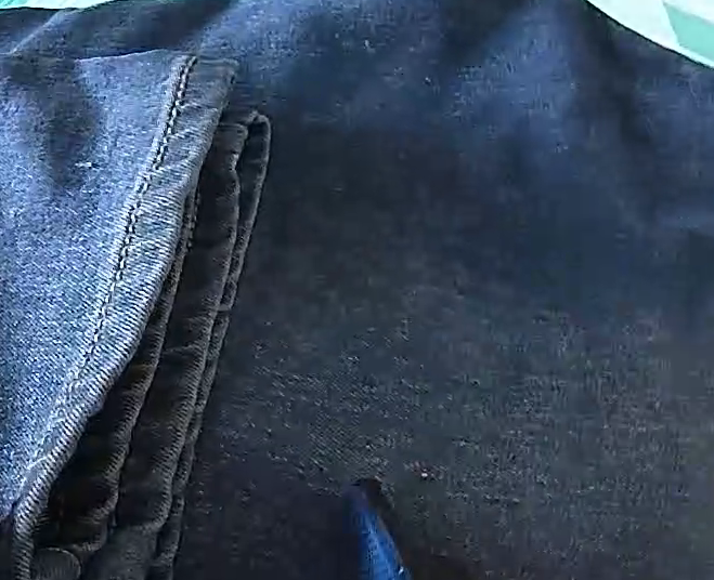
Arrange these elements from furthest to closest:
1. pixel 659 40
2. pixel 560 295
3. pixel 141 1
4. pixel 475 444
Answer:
pixel 659 40 > pixel 141 1 > pixel 560 295 > pixel 475 444

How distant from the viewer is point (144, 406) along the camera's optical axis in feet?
0.41

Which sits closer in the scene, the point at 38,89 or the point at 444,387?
the point at 444,387

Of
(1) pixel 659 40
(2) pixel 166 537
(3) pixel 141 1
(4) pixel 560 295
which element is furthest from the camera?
(1) pixel 659 40

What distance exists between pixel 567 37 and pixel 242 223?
5.36 inches

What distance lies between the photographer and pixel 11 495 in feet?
0.35

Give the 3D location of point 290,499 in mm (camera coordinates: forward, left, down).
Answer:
(123, 12, 40)

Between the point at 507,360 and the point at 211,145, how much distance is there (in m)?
0.09

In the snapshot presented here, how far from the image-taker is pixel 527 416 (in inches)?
5.51

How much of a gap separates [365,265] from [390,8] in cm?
10.0

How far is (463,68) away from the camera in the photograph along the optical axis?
20.5cm

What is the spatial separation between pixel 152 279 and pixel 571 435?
9.6 cm

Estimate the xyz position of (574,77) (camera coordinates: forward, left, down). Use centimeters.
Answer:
(20.5, -7.5, -6.9)

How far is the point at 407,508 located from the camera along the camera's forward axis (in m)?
0.12

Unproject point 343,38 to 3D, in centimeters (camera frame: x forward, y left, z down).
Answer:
(20.2, 0.1, -7.9)

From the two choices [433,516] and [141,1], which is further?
[141,1]

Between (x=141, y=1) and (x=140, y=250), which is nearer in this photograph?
(x=140, y=250)

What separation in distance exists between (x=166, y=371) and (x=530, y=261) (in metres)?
0.09

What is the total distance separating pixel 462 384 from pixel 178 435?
0.200 ft

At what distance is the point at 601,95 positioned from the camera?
205 millimetres

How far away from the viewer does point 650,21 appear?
0.985ft

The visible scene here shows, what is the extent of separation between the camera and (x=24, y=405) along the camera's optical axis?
4.71 inches

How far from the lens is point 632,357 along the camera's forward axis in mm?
152
